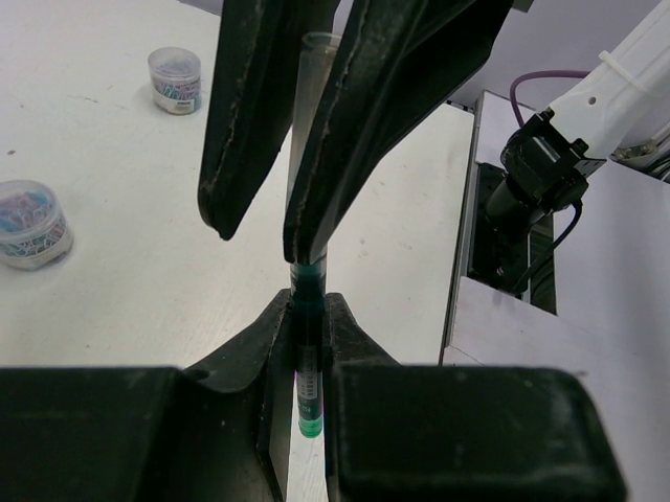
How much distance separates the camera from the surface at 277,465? Roughly 73 mm.
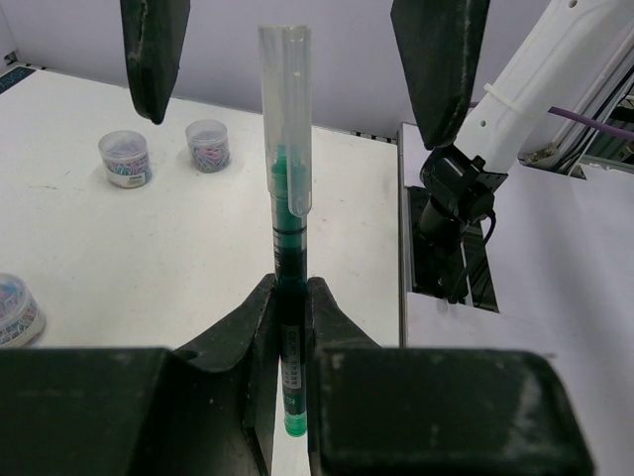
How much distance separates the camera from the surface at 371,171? Roughly 640 mm.
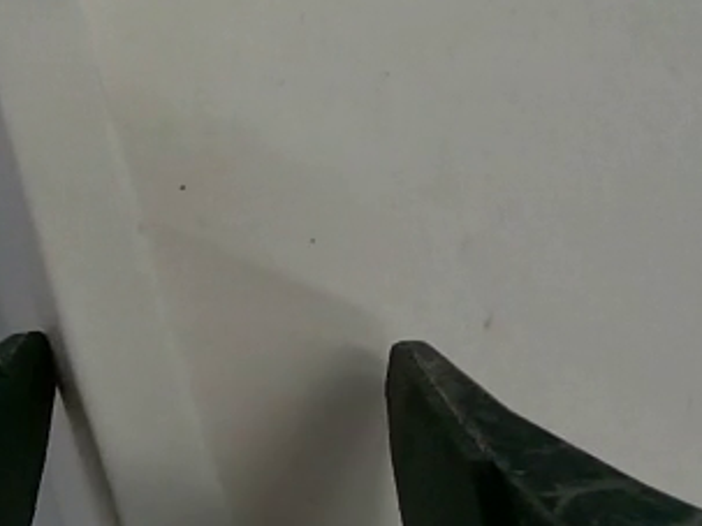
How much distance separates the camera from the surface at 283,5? Roughly 164 mm.
